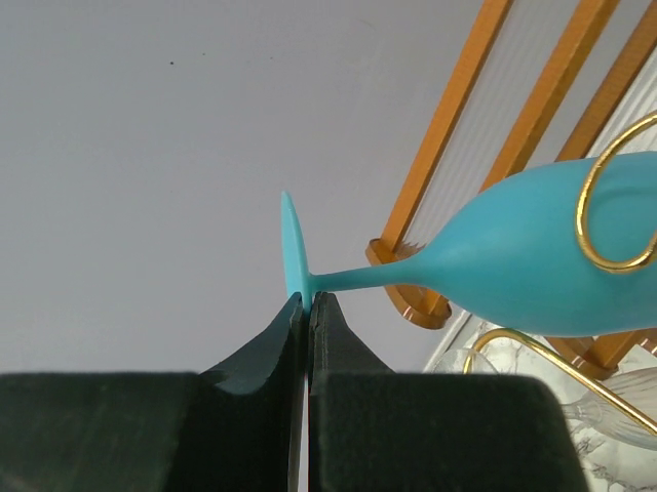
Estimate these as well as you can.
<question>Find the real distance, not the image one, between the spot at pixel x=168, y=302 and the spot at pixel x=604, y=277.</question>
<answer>0.500 m</answer>
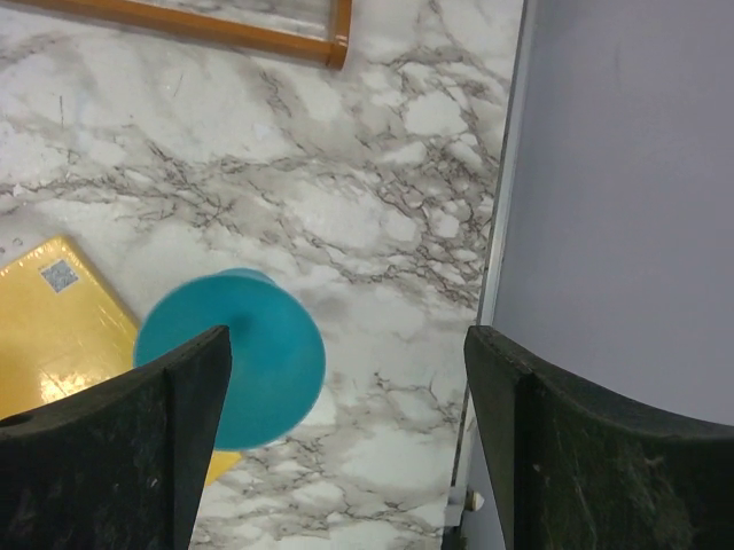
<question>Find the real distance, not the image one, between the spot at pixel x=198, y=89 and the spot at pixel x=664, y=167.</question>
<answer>0.342 m</answer>
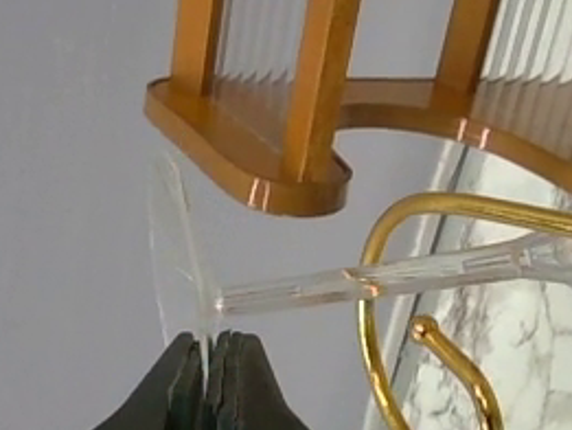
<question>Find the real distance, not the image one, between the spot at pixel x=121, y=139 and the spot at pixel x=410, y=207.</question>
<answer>0.375 m</answer>
